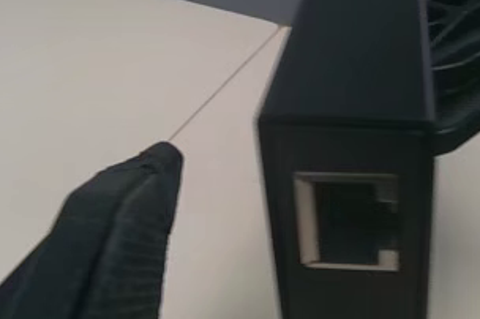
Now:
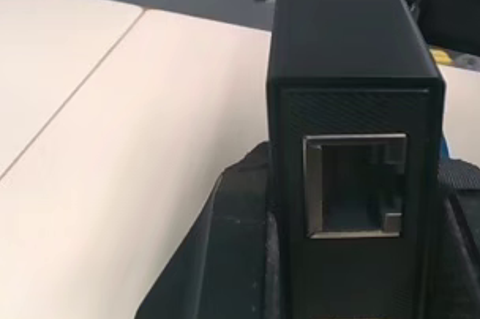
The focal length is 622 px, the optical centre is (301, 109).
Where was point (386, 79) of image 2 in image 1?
on the gripper
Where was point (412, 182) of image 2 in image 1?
on the gripper
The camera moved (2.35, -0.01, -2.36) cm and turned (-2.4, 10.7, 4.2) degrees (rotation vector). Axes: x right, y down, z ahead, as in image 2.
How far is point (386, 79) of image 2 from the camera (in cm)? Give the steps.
Match in image 1: it moves with the camera, so can't triangulate
Estimated depth: about 7.3 cm
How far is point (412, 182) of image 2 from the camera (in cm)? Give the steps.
Match in image 1: it moves with the camera, so can't triangulate
Estimated depth: about 7.5 cm
